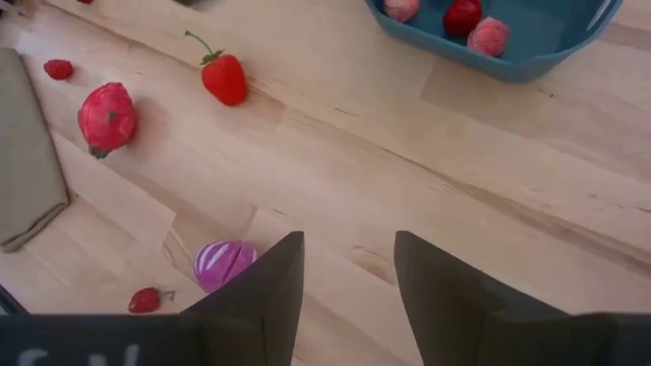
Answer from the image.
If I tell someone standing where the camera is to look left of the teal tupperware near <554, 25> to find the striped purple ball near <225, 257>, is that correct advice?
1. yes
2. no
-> 1.
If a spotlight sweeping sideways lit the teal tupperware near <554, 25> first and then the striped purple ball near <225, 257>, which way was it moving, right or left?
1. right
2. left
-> 2.
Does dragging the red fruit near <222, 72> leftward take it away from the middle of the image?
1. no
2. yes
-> 2.
